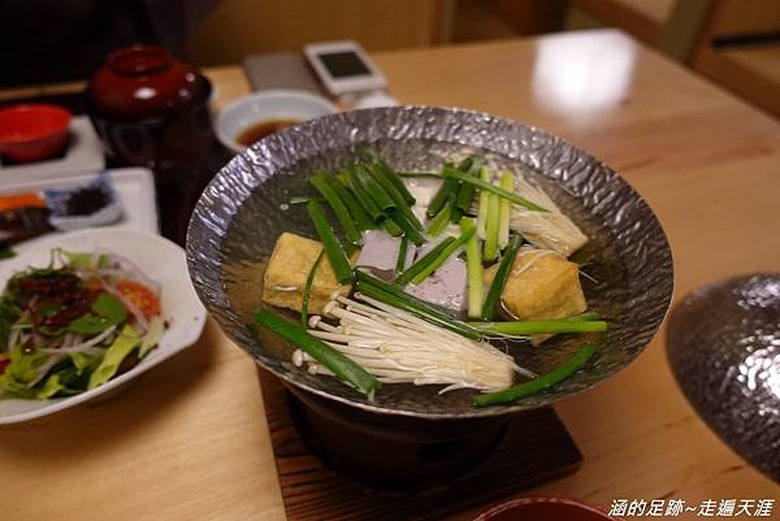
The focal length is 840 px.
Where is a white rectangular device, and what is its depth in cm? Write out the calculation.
Location: (343, 66)
Edges: (303, 48), (384, 86)
Apparent size = √((384 − 303)² + (86 − 48)²) = 89 px
Real size ≈ 7.5 cm
Distance from the camera = focal length × real size ÷ apparent size = 840 × 7.5 ÷ 89 = 70.8 cm
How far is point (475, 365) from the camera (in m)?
0.366
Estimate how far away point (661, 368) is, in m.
0.472
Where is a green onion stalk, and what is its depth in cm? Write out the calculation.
Location: (320, 352)
Edges: (258, 311), (376, 390)
Apparent size = √((376 − 258)² + (390 − 311)²) = 142 px
Real size ≈ 6.1 cm
Distance from the camera = focal length × real size ÷ apparent size = 840 × 6.1 ÷ 142 = 36.1 cm
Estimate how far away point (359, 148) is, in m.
0.466
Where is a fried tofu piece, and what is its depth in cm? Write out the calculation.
Location: (542, 286)
Edges: (486, 276), (584, 295)
Apparent size = √((584 − 486)² + (295 − 276)²) = 100 px
Real size ≈ 4.6 cm
Distance from the camera = focal length × real size ÷ apparent size = 840 × 4.6 ÷ 100 = 38.6 cm
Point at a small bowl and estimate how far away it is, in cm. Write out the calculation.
Location: (268, 112)
Edges: (217, 125), (324, 98)
Apparent size = √((324 − 217)² + (125 − 98)²) = 110 px
Real size ≈ 8.3 cm
Distance from the camera = focal length × real size ÷ apparent size = 840 × 8.3 ÷ 110 = 63.4 cm
